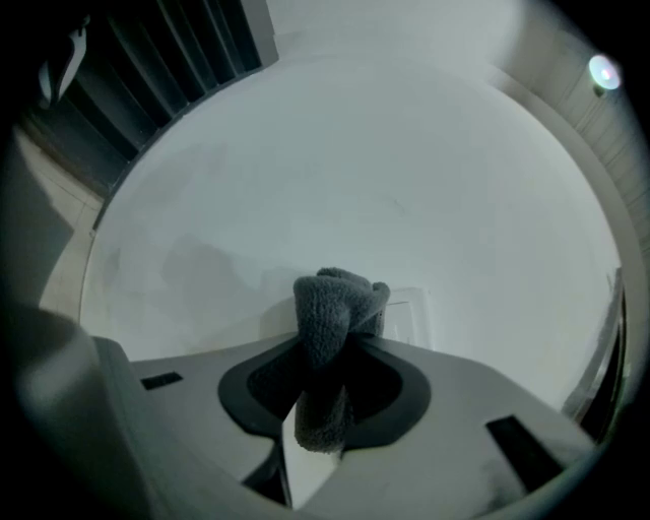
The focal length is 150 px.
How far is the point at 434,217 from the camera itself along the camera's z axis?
0.133 metres

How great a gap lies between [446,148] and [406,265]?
0.707 feet

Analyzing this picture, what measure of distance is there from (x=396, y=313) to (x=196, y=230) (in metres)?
0.239

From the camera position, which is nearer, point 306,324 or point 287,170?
point 306,324

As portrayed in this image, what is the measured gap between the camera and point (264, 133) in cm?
22.3

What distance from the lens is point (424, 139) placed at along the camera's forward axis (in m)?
0.181

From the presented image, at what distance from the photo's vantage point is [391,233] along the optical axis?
0.433 feet

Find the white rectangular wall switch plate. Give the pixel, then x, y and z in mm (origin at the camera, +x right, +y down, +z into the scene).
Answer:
(404, 317), at (59, 47, 104)

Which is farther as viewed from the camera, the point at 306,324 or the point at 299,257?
the point at 299,257

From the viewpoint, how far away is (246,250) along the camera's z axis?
0.141m

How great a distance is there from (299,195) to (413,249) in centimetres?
12.7

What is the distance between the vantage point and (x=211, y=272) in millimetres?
137

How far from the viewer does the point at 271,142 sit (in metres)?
0.206

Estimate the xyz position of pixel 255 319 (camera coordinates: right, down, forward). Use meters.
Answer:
(-0.061, 0.055, 0.117)

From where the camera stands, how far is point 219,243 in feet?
0.486

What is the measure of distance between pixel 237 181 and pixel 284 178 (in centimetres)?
7.4

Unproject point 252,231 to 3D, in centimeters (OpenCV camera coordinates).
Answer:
(-7.7, -2.5, 14.8)
